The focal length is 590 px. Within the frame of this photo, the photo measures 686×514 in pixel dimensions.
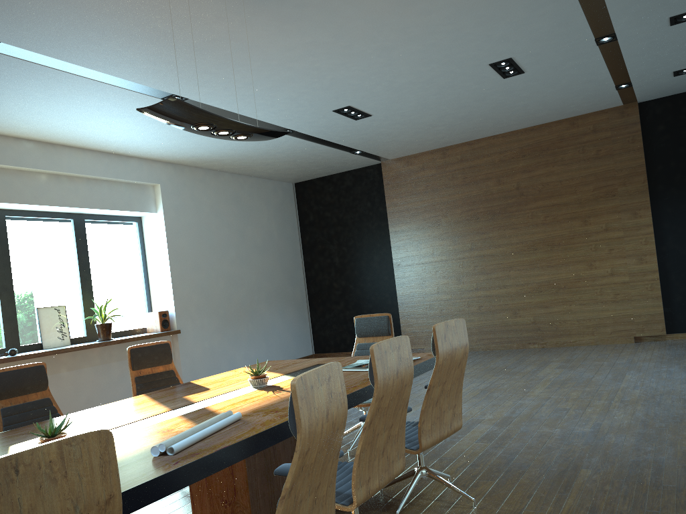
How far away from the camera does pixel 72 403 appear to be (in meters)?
7.73

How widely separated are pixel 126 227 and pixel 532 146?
22.1 ft

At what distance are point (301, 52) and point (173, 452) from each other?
4.45m

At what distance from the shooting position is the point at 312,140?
9.18m

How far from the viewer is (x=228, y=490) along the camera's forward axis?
357 centimetres

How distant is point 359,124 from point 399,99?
3.58ft

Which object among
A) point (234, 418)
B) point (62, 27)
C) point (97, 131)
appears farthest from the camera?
point (97, 131)

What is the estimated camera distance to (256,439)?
2.60 metres

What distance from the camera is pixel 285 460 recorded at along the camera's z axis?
3823 millimetres

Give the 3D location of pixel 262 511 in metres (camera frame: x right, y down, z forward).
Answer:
(-0.48, 1.37, 3.58)

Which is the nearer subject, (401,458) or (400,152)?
(401,458)

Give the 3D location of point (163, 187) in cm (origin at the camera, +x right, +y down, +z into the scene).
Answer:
(-282, -153, 934)

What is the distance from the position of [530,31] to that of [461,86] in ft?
4.92

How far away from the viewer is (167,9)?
4.63m

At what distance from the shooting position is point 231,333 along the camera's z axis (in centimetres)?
1033

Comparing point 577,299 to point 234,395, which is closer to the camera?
point 234,395

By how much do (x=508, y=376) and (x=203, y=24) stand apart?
5.47 metres

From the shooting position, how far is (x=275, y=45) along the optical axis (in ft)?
18.1

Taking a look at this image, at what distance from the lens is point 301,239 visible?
12.5 meters

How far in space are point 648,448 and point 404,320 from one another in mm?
7125

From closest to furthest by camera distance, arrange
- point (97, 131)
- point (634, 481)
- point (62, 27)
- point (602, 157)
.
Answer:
1. point (634, 481)
2. point (62, 27)
3. point (97, 131)
4. point (602, 157)

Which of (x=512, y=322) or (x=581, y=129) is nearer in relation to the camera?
(x=581, y=129)

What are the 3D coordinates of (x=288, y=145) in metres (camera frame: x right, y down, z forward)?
(-0.85, -2.17, 9.27)
